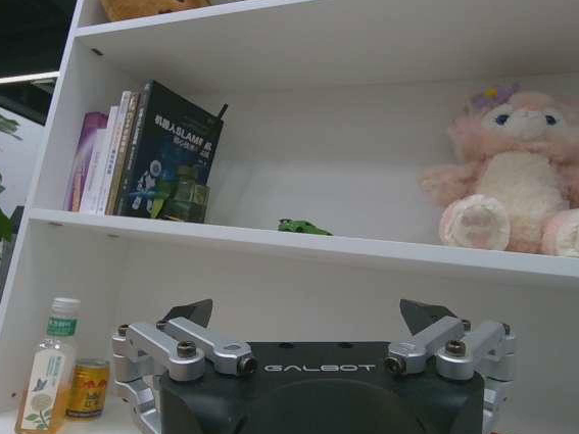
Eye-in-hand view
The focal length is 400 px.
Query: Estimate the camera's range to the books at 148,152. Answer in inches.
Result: 27.6
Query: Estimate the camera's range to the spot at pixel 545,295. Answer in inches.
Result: 22.8
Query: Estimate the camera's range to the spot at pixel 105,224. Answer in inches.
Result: 23.7
